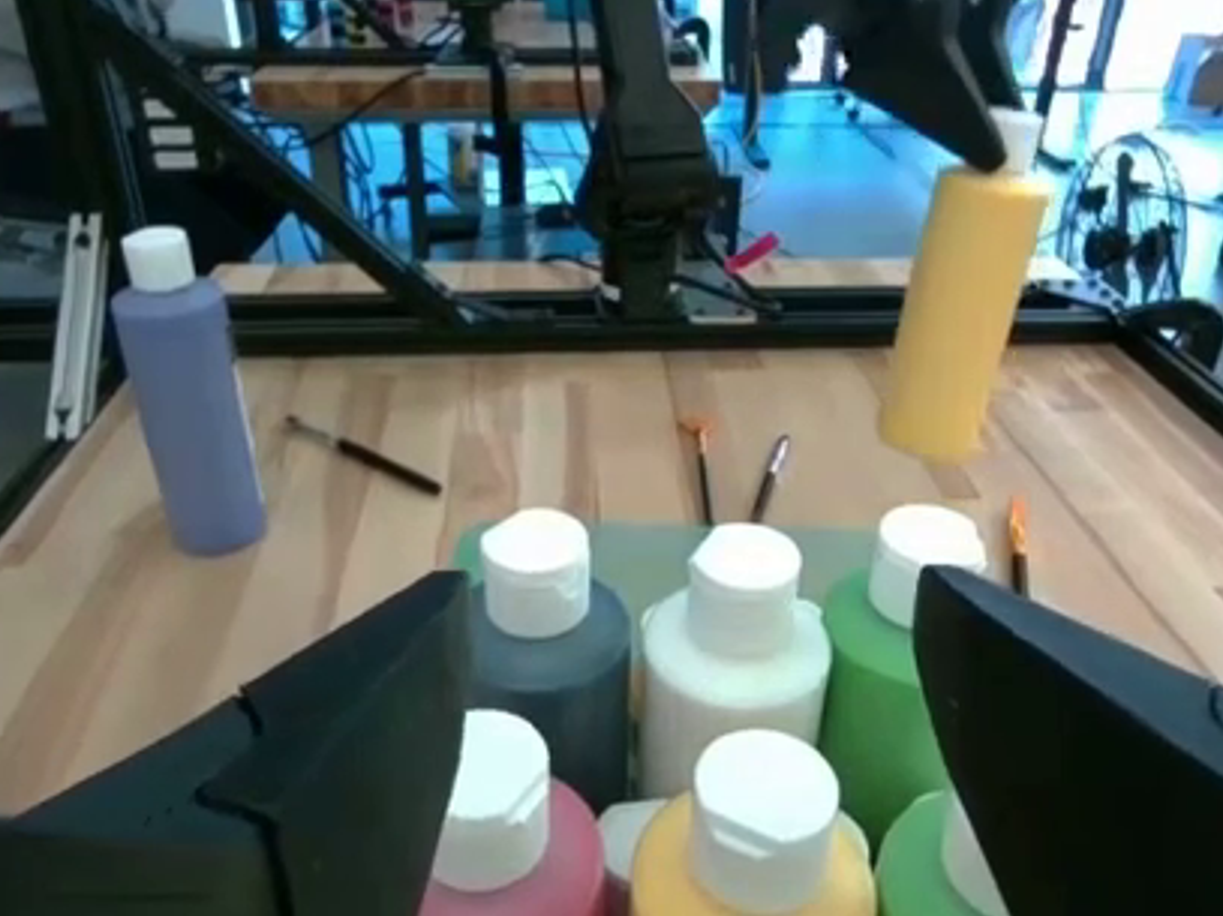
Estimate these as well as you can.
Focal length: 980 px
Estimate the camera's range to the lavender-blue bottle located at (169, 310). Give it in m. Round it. 0.44 m.
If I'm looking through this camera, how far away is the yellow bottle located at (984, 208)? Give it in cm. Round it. 43 cm.
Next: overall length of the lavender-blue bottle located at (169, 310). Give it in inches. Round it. 6 in.
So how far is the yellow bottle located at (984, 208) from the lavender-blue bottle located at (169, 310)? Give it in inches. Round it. 14 in.
